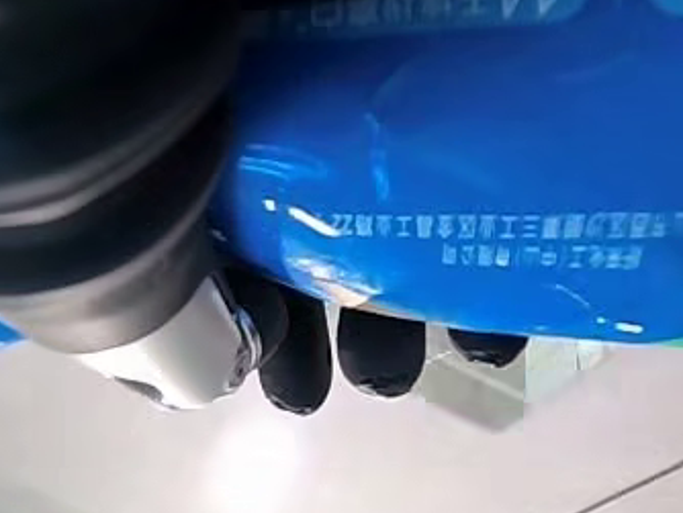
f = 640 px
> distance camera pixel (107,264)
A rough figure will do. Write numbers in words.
three inches
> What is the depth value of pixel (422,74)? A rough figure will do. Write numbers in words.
three inches
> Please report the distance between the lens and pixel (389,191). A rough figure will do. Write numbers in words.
three inches
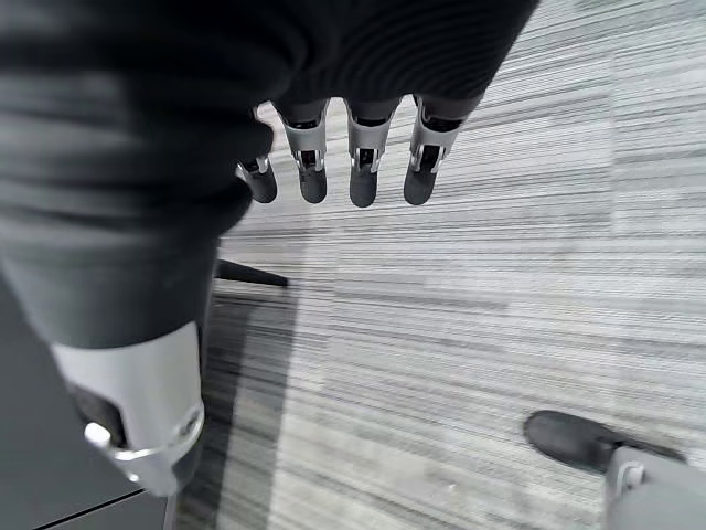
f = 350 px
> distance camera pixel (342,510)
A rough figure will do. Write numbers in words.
twenty-five inches
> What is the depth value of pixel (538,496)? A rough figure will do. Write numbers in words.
twenty inches
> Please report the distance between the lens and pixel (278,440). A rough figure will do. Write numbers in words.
twenty-nine inches
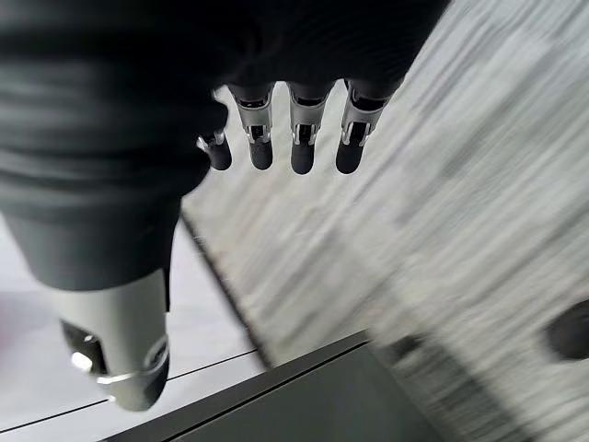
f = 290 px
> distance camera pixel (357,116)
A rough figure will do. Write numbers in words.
five inches
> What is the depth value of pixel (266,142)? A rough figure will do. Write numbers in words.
seven inches
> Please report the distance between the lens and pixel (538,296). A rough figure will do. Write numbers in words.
twenty inches
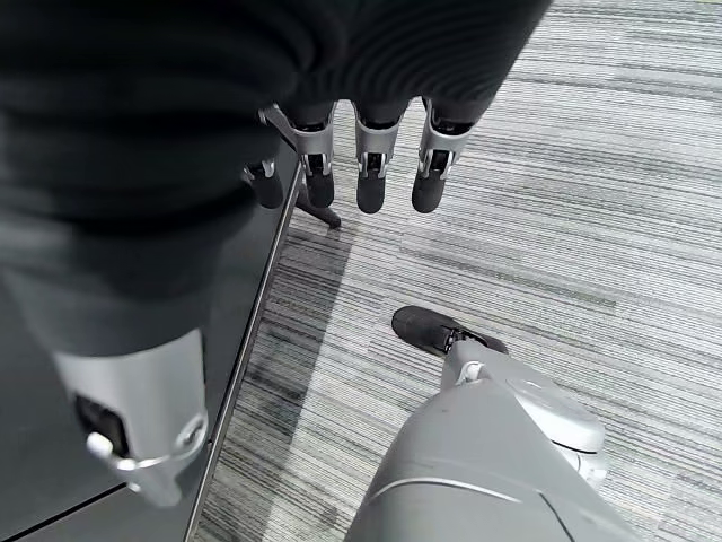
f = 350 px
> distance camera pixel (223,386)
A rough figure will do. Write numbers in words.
sixteen inches
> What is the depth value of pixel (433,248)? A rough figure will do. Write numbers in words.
twenty-three inches
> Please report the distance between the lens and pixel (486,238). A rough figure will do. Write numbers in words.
twenty-two inches
